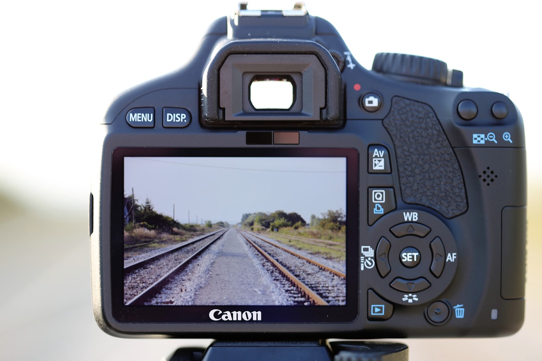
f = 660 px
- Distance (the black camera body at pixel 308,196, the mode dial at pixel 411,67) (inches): 2.0
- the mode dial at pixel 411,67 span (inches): 0.9
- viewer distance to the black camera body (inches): 7.3
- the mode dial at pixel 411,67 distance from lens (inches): 7.7
